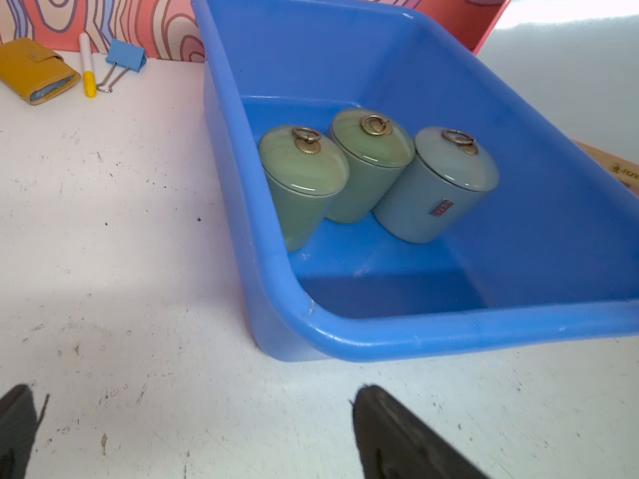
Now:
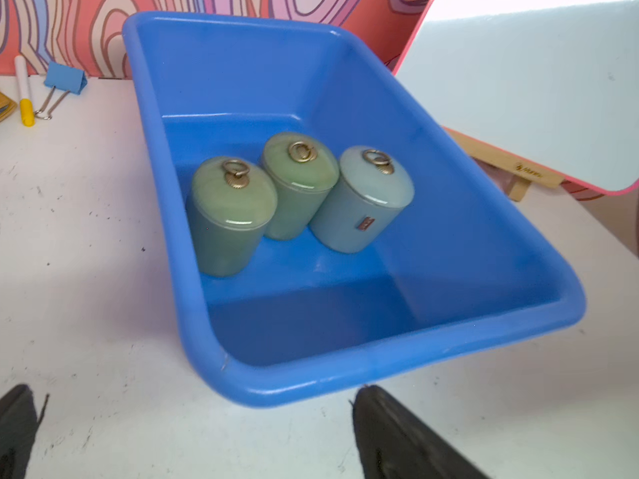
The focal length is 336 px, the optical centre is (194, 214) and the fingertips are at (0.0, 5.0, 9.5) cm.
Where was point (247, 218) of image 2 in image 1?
[316, 186]
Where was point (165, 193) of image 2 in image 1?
[240, 147]
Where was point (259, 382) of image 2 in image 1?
[351, 334]
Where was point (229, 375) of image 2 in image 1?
[316, 321]
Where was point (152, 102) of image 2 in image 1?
[224, 65]
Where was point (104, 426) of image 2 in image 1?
[158, 385]
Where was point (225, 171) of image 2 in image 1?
[296, 136]
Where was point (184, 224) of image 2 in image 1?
[261, 176]
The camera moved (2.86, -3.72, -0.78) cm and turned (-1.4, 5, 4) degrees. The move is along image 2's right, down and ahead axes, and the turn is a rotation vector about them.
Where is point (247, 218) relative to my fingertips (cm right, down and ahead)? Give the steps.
In image 1: (316, 186)
Lens distortion: small
Corrected for the turn = (316, 186) rotated by (1.4, -5, -4) degrees = (282, 171)
Shift in y = 171 - 218 = -47 px
Pixels from centre = 171 - 214 = -43 px
Depth = (focal length * move down - pixels from centre * move ahead) / shift = (336 * (-3.72) - (-43) * (-0.78)) / (-47) = (-1249.92 - 33.54) / (-47) = -1283.46 / (-47) = 27.3 cm
Right of the camera = (x - centre x) * depth / focal length = (247 - 194) * 27.3 / 336 = 4.3 cm
Down from the camera = (y - centre y) * depth / focal length = (218 - 214) * 27.3 / 336 = 0.3 cm
Offset = (right, down, depth) - fingertips = (4.3, 0.3, 27.3) - (0.0, 5.0, 9.5) = (4.3, -4.7, 17.8) cm
Between the fingers? no
